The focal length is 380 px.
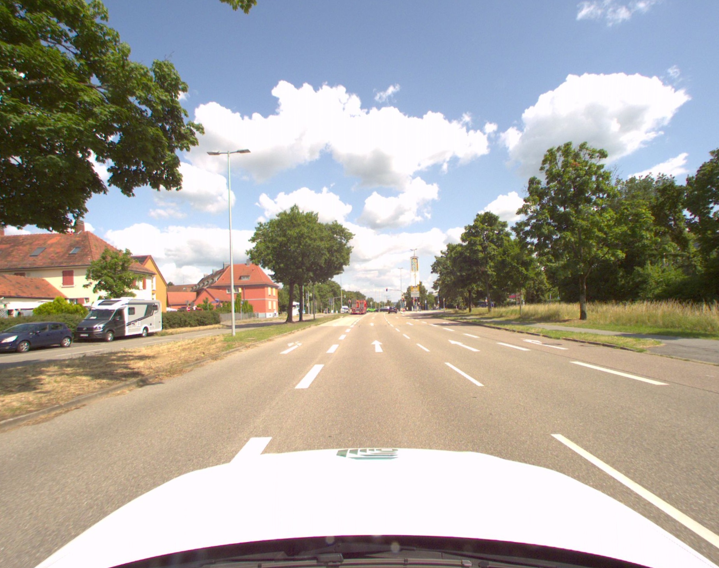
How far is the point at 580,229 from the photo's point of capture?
27861 mm

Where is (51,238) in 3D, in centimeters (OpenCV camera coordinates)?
(-3280, -470, 4085)

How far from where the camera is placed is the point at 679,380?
7.42 metres

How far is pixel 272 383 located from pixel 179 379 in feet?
7.71

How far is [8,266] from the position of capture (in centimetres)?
3707

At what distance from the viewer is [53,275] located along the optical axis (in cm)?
3676

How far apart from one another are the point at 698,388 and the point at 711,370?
252cm

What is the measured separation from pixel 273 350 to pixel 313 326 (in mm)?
17916

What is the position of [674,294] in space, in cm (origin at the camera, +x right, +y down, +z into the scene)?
(2594, 86, 3093)

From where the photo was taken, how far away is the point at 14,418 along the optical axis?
198 inches

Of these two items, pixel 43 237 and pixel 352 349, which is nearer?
pixel 352 349

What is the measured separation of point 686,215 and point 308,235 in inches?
1358

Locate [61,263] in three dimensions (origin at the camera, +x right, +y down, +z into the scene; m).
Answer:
(-28.78, -1.89, 36.86)

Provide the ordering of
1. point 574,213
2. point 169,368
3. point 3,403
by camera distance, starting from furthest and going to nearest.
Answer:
point 574,213, point 169,368, point 3,403

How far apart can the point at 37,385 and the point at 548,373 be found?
33.6 feet

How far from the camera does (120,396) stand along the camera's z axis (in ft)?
21.9

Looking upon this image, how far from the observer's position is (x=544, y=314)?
3111cm

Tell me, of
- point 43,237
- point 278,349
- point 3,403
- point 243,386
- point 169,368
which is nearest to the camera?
point 3,403

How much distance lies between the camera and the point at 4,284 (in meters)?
32.3

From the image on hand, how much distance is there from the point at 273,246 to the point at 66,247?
73.7ft

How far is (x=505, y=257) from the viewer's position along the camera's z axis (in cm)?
3663

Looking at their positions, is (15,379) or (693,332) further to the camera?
(693,332)

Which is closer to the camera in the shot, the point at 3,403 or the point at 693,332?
the point at 3,403
